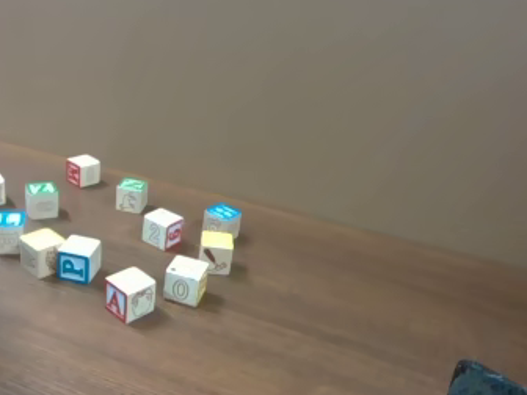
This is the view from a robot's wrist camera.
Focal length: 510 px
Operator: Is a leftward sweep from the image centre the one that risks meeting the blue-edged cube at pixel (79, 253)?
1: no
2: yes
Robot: 2
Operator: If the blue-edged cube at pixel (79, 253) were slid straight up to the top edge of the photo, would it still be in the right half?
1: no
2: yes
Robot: 1
